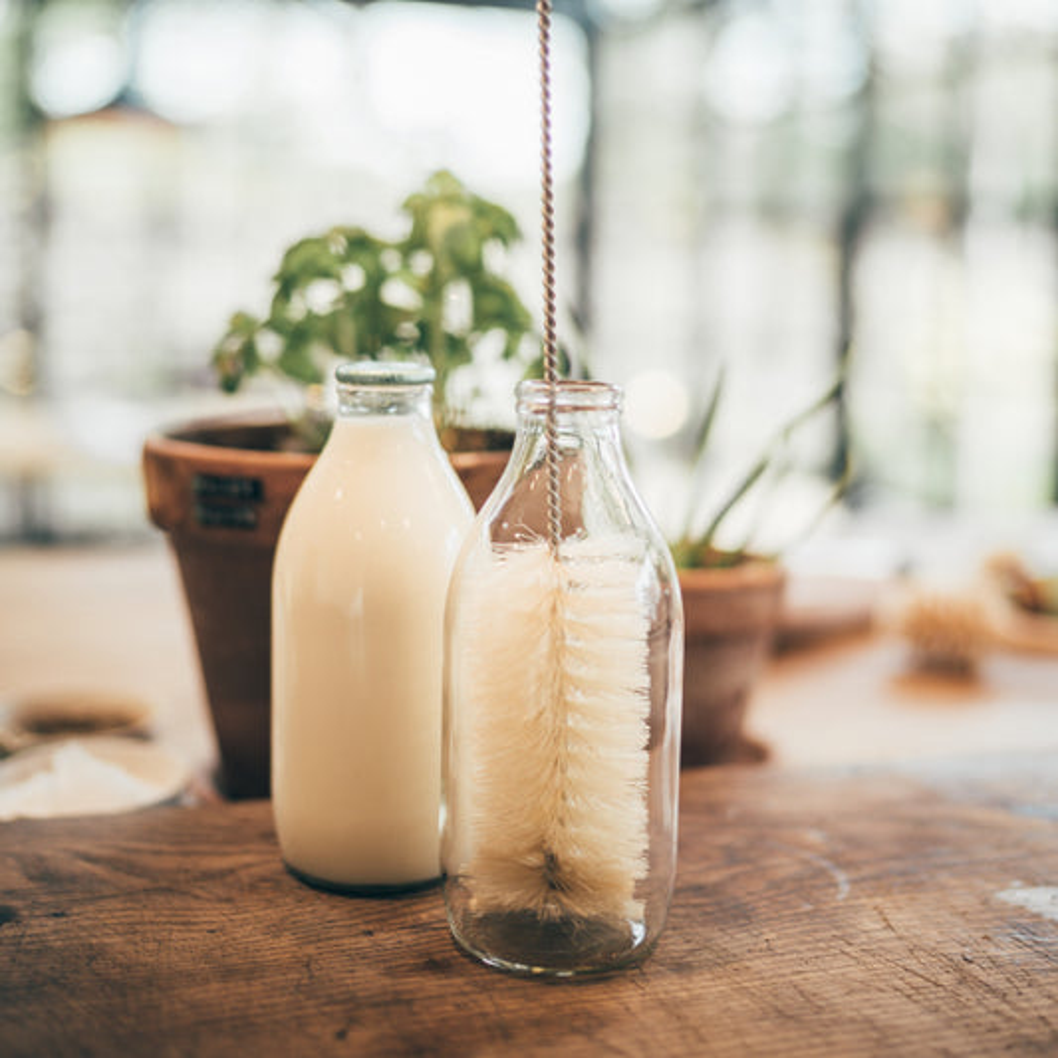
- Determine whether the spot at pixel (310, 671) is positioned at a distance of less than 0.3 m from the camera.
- No.
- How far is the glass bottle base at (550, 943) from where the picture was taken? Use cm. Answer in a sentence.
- The glass bottle base at (550, 943) appears at a camera distance of 62.0 cm.
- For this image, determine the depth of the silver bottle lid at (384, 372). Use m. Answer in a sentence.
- The z-distance from the camera to the silver bottle lid at (384, 372) is 0.655 m.
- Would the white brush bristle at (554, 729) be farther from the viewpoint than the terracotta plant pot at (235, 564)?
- No.
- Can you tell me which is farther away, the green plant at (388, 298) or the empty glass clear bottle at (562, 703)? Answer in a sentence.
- Of the green plant at (388, 298) and the empty glass clear bottle at (562, 703), the one with the larger depth is the green plant.
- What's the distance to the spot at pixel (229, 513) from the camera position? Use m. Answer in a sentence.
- The distance from the camera to the spot at pixel (229, 513) is 0.804 m.
